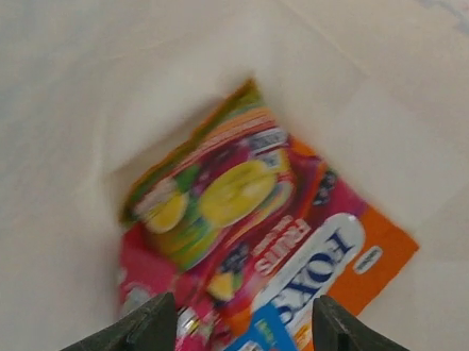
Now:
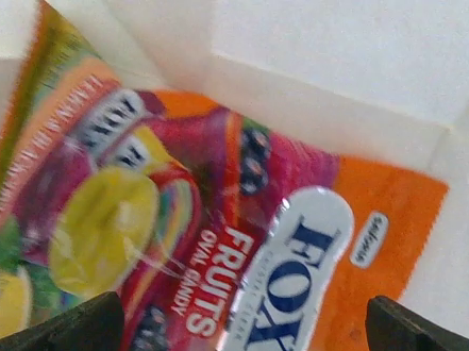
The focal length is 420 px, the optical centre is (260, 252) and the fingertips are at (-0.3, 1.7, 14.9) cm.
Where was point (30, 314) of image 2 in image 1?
[179, 219]
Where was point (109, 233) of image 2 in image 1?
[239, 194]
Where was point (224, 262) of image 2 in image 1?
[290, 236]
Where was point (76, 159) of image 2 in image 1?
[243, 150]
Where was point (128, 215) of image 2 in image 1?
[253, 188]
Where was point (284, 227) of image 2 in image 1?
[327, 231]
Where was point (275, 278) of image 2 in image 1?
[314, 259]
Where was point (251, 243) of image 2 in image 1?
[308, 231]
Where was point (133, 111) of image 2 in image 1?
[281, 140]
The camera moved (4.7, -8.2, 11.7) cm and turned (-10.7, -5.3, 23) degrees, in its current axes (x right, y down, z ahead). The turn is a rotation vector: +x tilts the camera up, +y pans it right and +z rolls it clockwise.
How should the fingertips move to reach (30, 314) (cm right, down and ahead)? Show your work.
In image 1: (179, 219)
Lens distortion: small
With the camera's turn undone = (179, 219) rotated by (10.7, 5.3, -23) degrees = (194, 169)
Disparity in x = 194 - 30 = 164 px
Pixels from centre = 194 - 260 = -66 px
Depth = (focal length * move right - pixels from centre * move ahead) / disparity = (420 * 4.7 - (-66) * 11.7) / 164 = (1974 - (-772.2)) / 164 = 2746.2 / 164 = 16.7 cm
Right of the camera = (x - centre x) * depth / focal length = (30 - 260) * 16.7 / 420 = -9.1 cm
Down from the camera = (y - centre y) * depth / focal length = (314 - 252) * 16.7 / 420 = 2.5 cm
From the fingertips = (right, down, depth) - fingertips = (-9.1, 2.5, 16.7) - (-0.3, 1.7, 14.9) = (-8.8, 0.8, 1.8) cm
Is that point where the fingertips would close? no
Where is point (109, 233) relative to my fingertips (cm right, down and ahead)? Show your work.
In image 1: (239, 194)
Lens distortion: small
With the camera's turn undone = (239, 194) rotated by (10.7, 5.3, -23) degrees = (239, 119)
Disparity in x = 239 - 109 = 130 px
Pixels from centre = 239 - 260 = -21 px
Depth = (focal length * move right - pixels from centre * move ahead) / disparity = (420 * 4.7 - (-21) * 11.7) / 130 = (1974 - (-245.7)) / 130 = 2219.7 / 130 = 17.1 cm
Right of the camera = (x - centre x) * depth / focal length = (109 - 260) * 17.1 / 420 = -6.1 cm
Down from the camera = (y - centre y) * depth / focal length = (233 - 252) * 17.1 / 420 = -0.8 cm
From the fingertips = (right, down, depth) - fingertips = (-6.1, -0.8, 17.1) - (-0.3, 1.7, 14.9) = (-5.8, -2.5, 2.2) cm
Is that point where the fingertips would close? no
